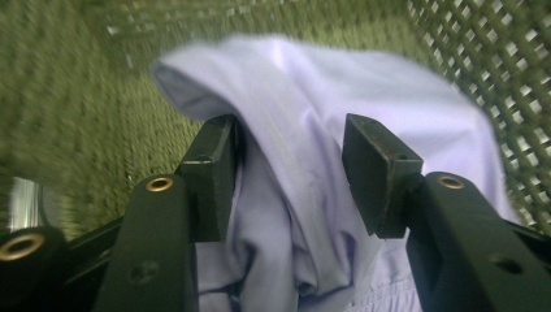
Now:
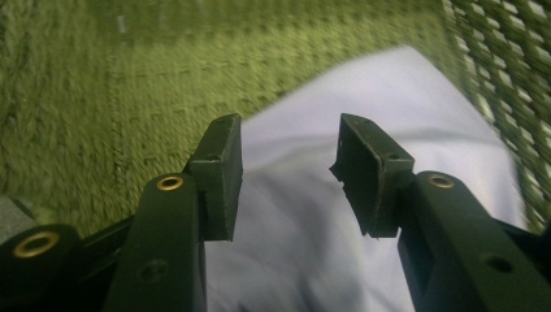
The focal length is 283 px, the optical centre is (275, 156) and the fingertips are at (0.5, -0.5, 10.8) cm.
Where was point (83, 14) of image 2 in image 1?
[97, 55]
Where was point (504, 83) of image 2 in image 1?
[468, 68]
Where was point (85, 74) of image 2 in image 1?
[98, 100]
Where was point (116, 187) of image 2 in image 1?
[127, 192]
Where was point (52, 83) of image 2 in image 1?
[70, 105]
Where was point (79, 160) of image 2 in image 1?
[94, 164]
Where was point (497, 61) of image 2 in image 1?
[460, 52]
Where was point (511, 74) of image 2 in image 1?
[472, 60]
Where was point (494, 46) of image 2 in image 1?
[454, 37]
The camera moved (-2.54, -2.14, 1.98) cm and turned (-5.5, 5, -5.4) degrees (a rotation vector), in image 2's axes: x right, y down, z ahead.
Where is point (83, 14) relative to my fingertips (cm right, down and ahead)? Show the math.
Same point in image 1: (97, 55)
Lens distortion: small
Without the rotation = (97, 55) rotated by (5.5, -5, 5.4) degrees = (64, -4)
Parallax in x = 64 - 83 = -19 px
Pixels from centre = 64 - 275 = -211 px
Depth = (focal length × move right - pixels from centre × move ahead) / parallax = (283 × (-2.54) - (-211) × 1.98) / (-19) = (-718.82 - (-417.78)) / (-19) = -301.04 / (-19) = 15.8 cm
Right of the camera ≈ -10.9 cm
Down from the camera ≈ -8.0 cm
Offset = (right, down, depth) - fingertips = (-10.9, -8.0, 15.8) - (0.5, -0.5, 10.8) = (-11.4, -7.5, 5.0) cm
Between the fingers? no
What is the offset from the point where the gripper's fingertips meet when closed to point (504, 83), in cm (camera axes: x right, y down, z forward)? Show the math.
Same point in image 1: (468, 68)
Lens distortion: small
Without the rotation = (468, 68) rotated by (5.5, -5, 5.4) degrees = (447, 60)
Parallax in x = 447 - 504 = -57 px
Pixels from centre = 447 - 275 = 172 px
Depth = (focal length × move right - pixels from centre × move ahead) / parallax = (283 × (-2.54) - 172 × 1.98) / (-57) = (-718.82 - 340.56) / (-57) = -1059.38 / (-57) = 18.6 cm
Right of the camera = (x - centre x) × depth / focal length = (504 - 275) × 18.6 / 283 = 15.1 cm
Down from the camera = (y - centre y) × depth / focal length = (83 - 156) × 18.6 / 283 = -4.8 cm
Offset = (right, down, depth) - fingertips = (15.1, -4.8, 18.6) - (0.5, -0.5, 10.8) = (14.6, -4.3, 7.8) cm
Between the fingers? no
